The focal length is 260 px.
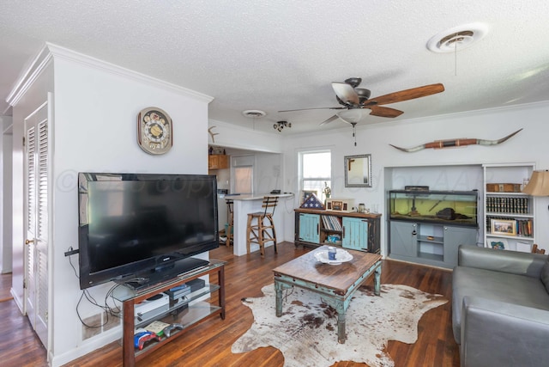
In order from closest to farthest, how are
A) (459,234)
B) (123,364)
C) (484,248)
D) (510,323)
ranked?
(510,323)
(123,364)
(484,248)
(459,234)

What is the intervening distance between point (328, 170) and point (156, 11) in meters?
4.32

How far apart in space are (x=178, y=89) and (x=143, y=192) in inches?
47.8

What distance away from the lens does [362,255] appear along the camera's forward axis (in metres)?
3.12

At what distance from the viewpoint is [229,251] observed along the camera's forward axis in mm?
5074

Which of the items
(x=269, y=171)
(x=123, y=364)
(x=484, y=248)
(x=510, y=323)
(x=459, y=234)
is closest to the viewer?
(x=510, y=323)

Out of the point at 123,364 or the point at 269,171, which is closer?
the point at 123,364

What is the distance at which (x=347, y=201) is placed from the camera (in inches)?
189

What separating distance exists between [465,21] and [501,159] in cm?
289

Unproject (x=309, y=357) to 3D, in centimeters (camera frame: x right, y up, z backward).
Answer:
(27, -136, -200)

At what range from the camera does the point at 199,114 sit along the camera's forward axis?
2.94 meters

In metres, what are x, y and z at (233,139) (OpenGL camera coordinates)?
(-0.72, 0.78, -4.54)

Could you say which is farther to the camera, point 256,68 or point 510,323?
point 256,68

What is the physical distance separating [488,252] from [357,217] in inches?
76.8

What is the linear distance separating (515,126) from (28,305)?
6.18m

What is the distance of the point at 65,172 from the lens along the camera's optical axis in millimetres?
1939

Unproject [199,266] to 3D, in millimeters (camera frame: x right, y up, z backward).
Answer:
(-713, -782, -2424)

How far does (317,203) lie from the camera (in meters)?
5.18

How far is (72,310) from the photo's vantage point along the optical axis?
1.99 meters

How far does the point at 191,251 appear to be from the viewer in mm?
2453

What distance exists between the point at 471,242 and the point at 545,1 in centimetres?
334

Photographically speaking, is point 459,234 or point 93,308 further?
point 459,234

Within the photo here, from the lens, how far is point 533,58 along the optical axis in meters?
2.10
